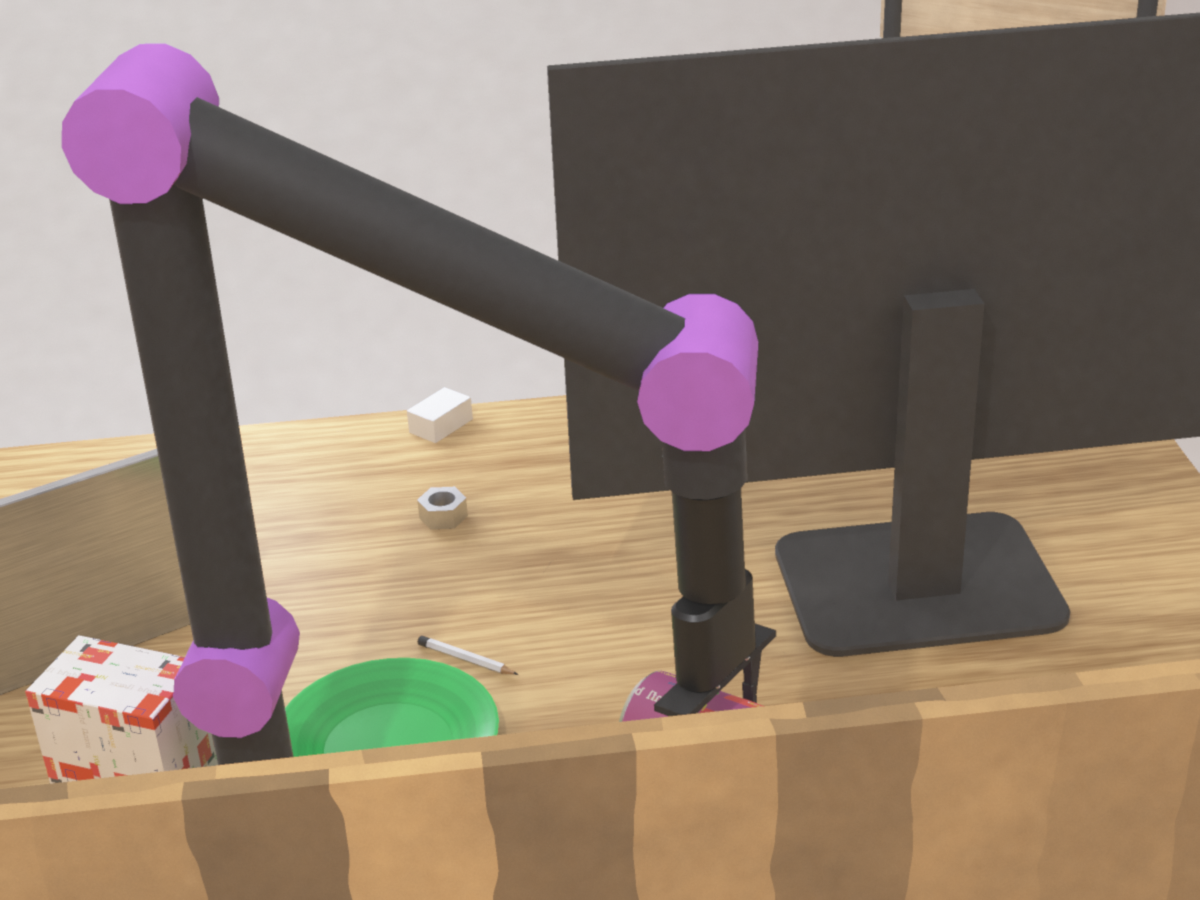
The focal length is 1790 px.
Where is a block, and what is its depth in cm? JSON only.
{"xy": [439, 415], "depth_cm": 173.2}
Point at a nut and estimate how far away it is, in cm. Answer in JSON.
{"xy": [442, 508], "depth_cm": 160.4}
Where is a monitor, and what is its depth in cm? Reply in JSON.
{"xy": [902, 282], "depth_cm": 135.2}
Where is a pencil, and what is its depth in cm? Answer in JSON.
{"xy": [464, 655], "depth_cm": 144.4}
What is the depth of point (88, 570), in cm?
139.6
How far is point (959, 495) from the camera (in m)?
1.430
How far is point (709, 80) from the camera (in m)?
1.249
